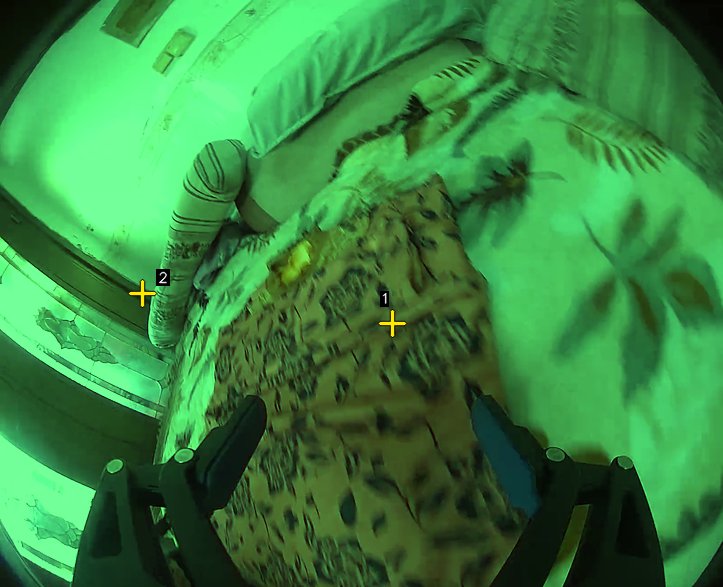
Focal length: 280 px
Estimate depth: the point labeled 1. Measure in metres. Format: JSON {"answer_m": 0.254}
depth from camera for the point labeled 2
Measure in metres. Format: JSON {"answer_m": 1.069}
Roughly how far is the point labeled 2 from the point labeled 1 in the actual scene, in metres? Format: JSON {"answer_m": 1.429}
